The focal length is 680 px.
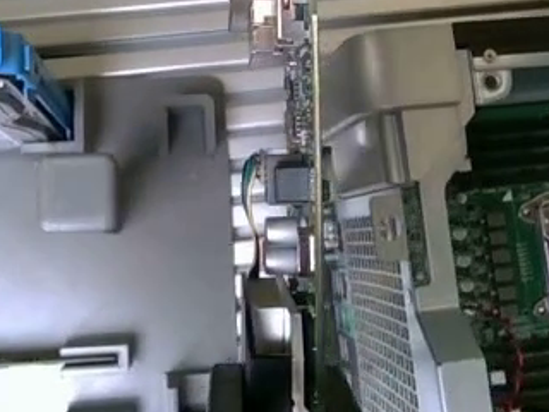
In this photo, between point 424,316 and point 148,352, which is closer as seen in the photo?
point 424,316

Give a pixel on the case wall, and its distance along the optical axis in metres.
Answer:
(383, 129), 0.251 metres

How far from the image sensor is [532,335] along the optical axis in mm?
402

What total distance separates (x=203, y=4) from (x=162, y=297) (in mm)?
177

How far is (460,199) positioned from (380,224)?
159 mm

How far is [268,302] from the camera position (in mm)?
140

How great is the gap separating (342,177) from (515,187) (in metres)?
0.128

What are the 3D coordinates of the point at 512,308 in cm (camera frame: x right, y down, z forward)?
(13.3, 5.6, 39.7)

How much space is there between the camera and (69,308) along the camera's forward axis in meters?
0.377

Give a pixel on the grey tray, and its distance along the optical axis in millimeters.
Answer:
(127, 284), 383 millimeters

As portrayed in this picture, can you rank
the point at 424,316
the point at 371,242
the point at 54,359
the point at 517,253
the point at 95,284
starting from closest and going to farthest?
the point at 424,316 → the point at 371,242 → the point at 54,359 → the point at 95,284 → the point at 517,253

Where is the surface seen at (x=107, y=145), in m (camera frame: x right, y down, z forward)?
(-0.097, -0.035, 0.385)

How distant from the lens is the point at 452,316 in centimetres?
25.1

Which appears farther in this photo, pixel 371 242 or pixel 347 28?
pixel 347 28

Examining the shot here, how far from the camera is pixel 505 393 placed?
38.2cm

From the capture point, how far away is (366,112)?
0.812 ft

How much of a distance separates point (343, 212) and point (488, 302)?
0.114m

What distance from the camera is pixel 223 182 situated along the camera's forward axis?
394mm

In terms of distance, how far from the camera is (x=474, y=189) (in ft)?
1.315
